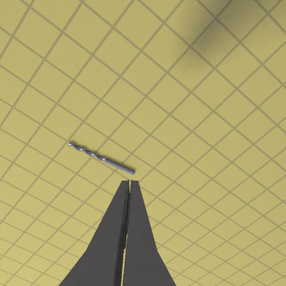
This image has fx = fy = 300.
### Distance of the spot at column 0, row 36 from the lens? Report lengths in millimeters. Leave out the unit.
196

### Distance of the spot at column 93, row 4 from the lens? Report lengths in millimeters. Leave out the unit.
185

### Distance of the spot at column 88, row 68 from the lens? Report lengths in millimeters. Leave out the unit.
206

